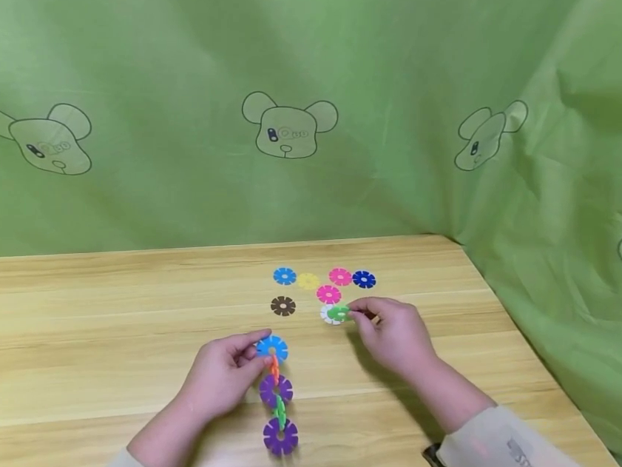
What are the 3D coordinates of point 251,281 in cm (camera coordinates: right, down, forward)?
(-10.7, 9.5, 63.1)

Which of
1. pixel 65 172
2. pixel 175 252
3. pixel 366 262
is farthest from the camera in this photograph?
pixel 366 262

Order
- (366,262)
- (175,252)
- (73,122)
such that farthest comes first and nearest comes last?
(366,262) > (175,252) > (73,122)

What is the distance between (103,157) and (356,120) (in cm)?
34.6

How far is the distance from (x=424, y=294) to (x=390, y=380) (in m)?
0.196

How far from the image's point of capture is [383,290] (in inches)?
26.28

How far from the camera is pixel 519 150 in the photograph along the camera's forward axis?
0.593 m

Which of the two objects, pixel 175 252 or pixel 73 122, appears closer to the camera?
pixel 73 122

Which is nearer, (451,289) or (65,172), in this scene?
(65,172)

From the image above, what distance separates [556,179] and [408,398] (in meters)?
0.394

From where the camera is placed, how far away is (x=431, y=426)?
1.660ft

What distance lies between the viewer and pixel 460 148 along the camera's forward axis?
22.59 inches

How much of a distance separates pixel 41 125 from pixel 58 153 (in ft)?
0.146

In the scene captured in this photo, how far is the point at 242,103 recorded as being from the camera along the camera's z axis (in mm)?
450

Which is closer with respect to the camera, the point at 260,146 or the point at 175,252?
the point at 260,146

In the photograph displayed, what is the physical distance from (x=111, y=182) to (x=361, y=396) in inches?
19.68

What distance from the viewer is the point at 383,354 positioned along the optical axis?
45.7 centimetres

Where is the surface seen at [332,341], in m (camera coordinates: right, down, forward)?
(0.032, 0.190, 0.574)

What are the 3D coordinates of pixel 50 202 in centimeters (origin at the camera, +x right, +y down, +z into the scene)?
(-39.8, -5.4, 49.5)

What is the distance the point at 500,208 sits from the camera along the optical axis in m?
0.649

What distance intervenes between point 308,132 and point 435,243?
417mm

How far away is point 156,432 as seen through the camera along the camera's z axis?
1.090 feet

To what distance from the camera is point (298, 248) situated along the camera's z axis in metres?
0.707
